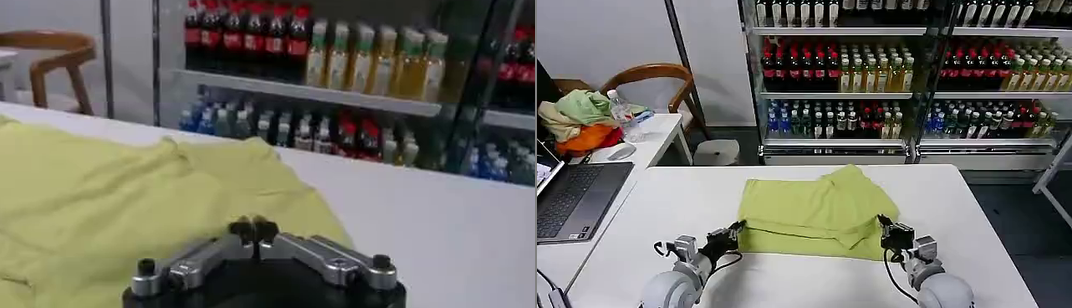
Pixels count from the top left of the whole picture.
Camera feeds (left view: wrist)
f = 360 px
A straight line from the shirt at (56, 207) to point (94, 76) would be 189.4 cm long.
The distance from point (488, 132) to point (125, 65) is 172.5 cm.
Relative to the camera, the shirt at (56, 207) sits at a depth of 32.2 cm.
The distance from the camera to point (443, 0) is 129.8 cm.
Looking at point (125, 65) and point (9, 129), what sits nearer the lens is point (9, 129).
